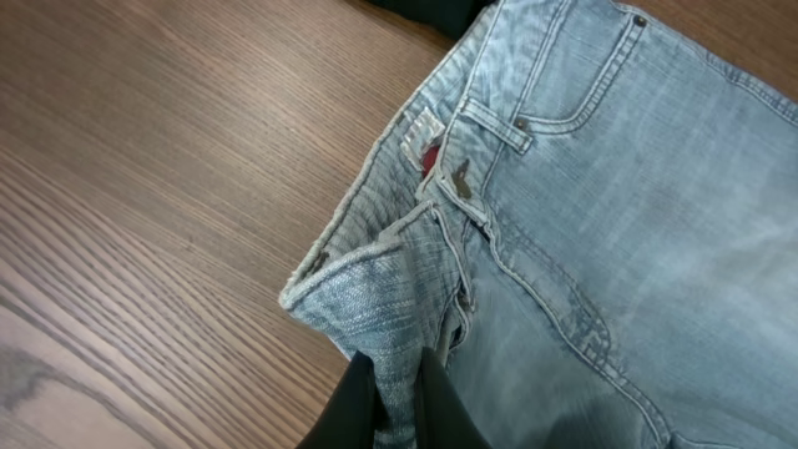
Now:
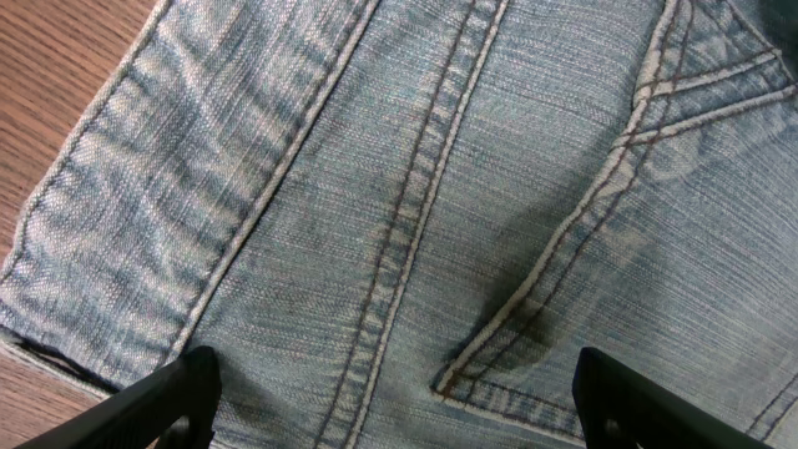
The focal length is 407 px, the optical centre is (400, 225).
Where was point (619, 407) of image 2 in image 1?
on the gripper
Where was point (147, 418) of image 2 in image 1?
on the gripper
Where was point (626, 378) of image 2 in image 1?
on the gripper
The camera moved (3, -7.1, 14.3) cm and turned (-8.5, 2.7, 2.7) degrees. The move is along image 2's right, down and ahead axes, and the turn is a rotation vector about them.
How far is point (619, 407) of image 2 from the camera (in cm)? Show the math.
Match in image 1: it moves with the camera, so can't triangulate
Estimated depth ≈ 7.7 cm
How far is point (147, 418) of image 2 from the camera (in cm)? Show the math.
Match in image 1: it moves with the camera, so can't triangulate
Estimated depth ≈ 7.0 cm
